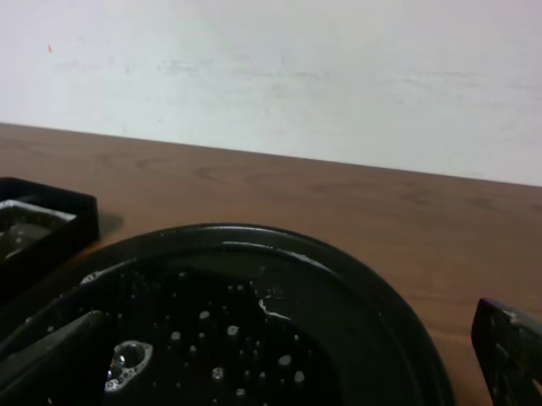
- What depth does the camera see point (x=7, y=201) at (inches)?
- Close to 19.0 inches.
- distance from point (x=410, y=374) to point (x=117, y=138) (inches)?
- ~26.2 inches
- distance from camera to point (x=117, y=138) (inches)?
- 28.7 inches from the camera.
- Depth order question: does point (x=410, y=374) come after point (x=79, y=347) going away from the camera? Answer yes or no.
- yes
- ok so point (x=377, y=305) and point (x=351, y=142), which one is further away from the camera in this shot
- Point (x=351, y=142), I'd say.
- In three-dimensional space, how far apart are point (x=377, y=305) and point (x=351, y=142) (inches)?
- About 13.1 inches, straight-line.
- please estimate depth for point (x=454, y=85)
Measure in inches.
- Depth: 20.4 inches.
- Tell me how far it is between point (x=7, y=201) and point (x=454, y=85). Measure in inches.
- approx 24.9 inches
